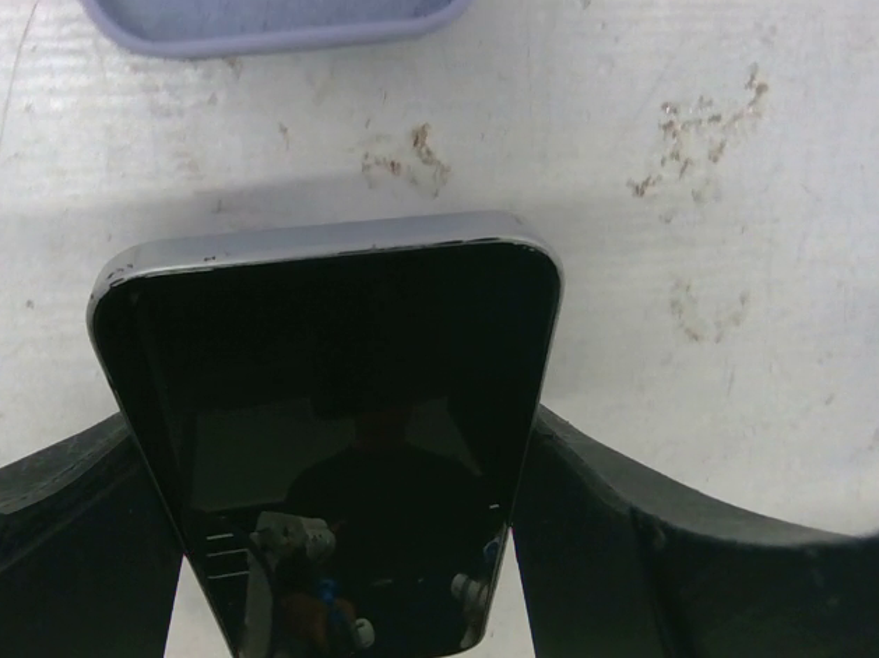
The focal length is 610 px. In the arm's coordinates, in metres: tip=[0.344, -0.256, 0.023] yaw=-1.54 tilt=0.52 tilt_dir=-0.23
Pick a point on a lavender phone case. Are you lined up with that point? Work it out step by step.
Lavender phone case: at (277, 16)
Going straight down, the gripper lands at: (349, 398)
Offset right in the picture ≈ -0.013 m
Offset up in the picture ≈ 0.084 m
Picture right, in the arm's axes = (cos(yaw), sin(yaw)) = (cos(-1.54), sin(-1.54)) = (0.031, -1.000)
Picture up, in the arm's axes = (-sin(yaw), cos(yaw)) = (1.000, 0.031)
Move = offset right * picture right + offset up * picture up = -0.013 * (0.031, -1.000) + 0.084 * (1.000, 0.031) = (0.084, 0.016) m
Target = tip + move = (0.344, -0.256) + (0.084, 0.016) = (0.428, -0.240) m
Distance to move = sqrt(0.084^2 + 0.016^2) = 0.086 m
Lined up (within 0.02 m)? 0.086 >= 0.02, so no
